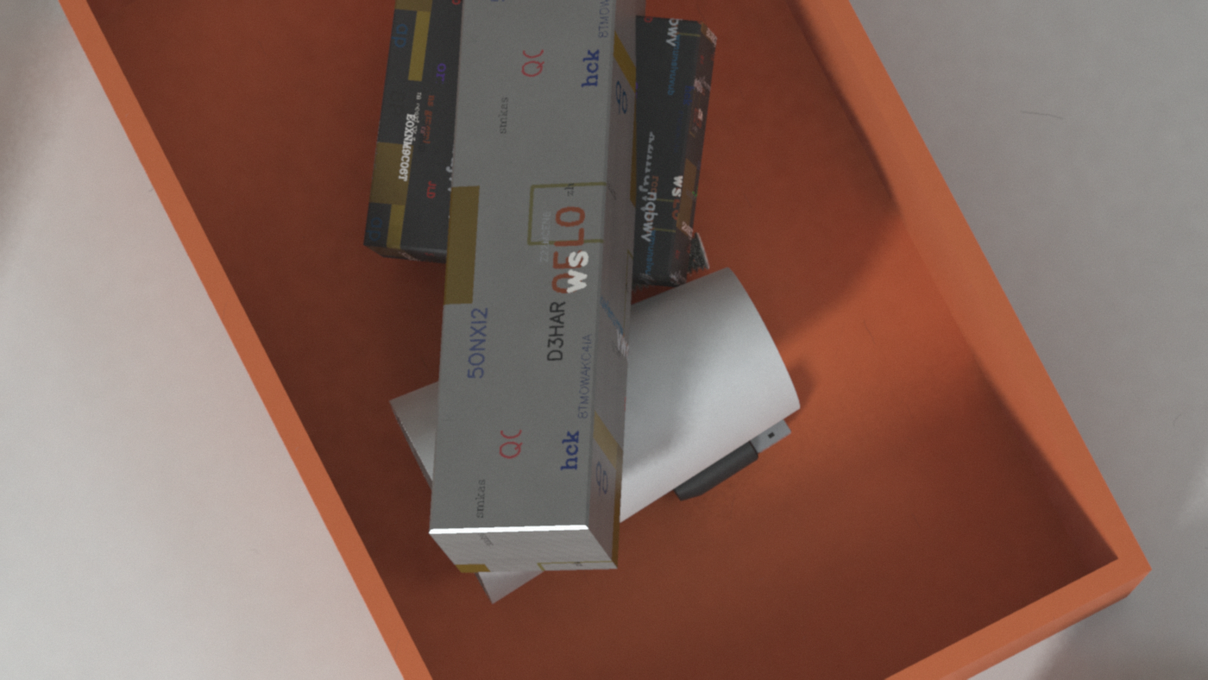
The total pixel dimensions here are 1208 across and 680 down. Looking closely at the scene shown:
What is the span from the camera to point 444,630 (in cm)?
154.5

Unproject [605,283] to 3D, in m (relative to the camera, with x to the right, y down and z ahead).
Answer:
(0.000, -0.016, 1.471)

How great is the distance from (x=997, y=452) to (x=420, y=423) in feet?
0.583

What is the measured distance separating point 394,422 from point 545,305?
10.4 cm

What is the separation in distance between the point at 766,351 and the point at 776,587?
0.083 meters

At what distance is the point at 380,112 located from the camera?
5.024 ft

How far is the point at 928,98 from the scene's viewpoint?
1.571m

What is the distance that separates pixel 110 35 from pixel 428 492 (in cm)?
16.7

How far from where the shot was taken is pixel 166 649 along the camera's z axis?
1547 millimetres

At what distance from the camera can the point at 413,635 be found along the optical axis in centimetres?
154.4

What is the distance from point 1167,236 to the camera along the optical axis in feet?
5.133

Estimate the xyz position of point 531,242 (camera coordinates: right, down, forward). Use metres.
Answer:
(-0.020, -0.027, 1.475)

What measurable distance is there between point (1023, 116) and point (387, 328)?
20.0 centimetres

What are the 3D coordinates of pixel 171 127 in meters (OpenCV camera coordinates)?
(-0.129, -0.063, 1.568)

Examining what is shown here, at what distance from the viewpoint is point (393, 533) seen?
5.082 feet

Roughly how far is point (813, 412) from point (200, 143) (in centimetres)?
19.9

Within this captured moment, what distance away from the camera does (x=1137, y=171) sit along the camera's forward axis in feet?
5.143

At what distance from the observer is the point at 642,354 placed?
1498mm
